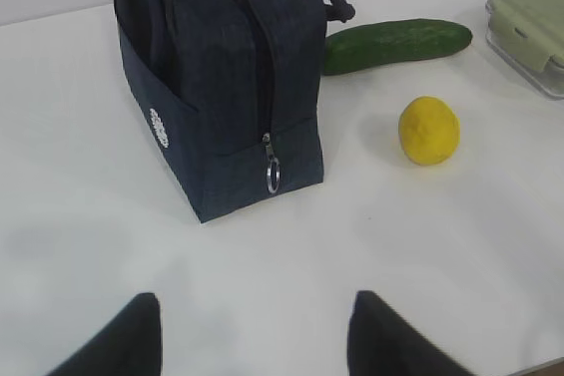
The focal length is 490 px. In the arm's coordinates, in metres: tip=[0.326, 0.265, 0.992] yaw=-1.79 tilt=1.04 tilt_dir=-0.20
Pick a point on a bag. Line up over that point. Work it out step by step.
Bag: at (226, 85)
Spot straight below the gripper: below the image
Offset right in the image ~ -0.018 m
Offset up in the image ~ 0.197 m
Image right, in the arm's axes = (cos(yaw), sin(yaw)) = (cos(-1.79), sin(-1.79)) = (-0.217, -0.976)
Image up, in the arm's axes = (-sin(yaw), cos(yaw)) = (0.976, -0.217)
Move = offset right * image right + offset up * image up = -0.018 * (-0.217, -0.976) + 0.197 * (0.976, -0.217) = (0.196, -0.025) m
Target = tip + move = (0.326, 0.265) + (0.196, -0.025) = (0.522, 0.240) m
Distance to move = sqrt(0.196**2 + (-0.025)**2) = 0.198 m
Lined up already (within 0.02 m)? 0.198 >= 0.02, so no
